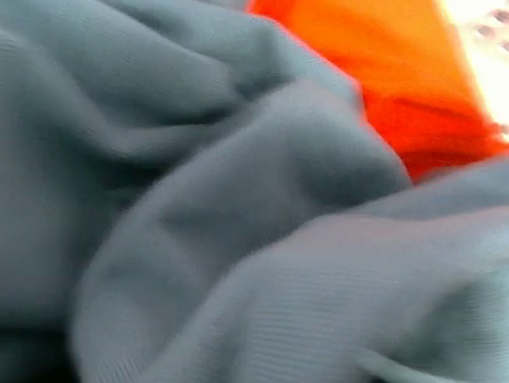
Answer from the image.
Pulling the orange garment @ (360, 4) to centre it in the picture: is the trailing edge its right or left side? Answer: right
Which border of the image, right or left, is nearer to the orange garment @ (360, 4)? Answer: right
